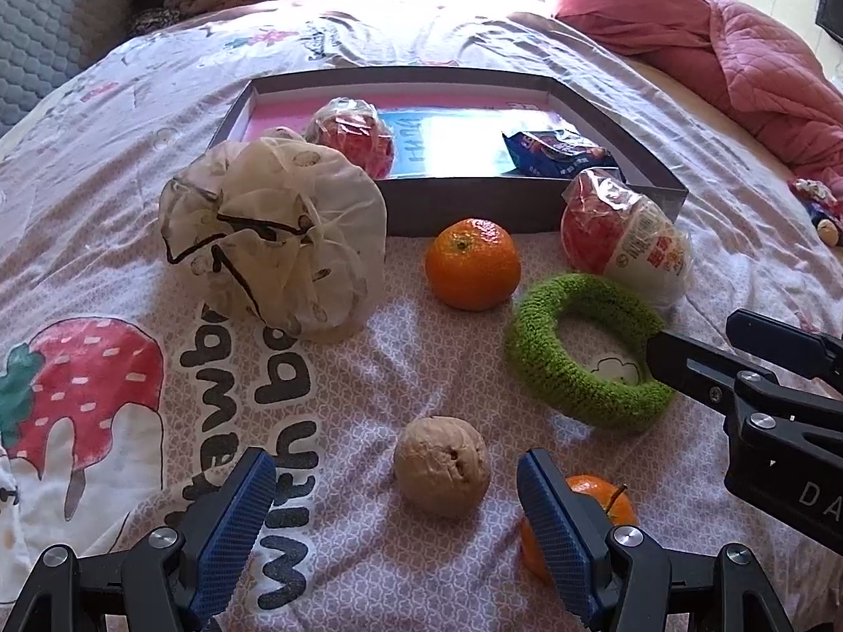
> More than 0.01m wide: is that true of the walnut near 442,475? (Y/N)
Y
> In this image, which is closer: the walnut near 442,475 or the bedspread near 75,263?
The walnut
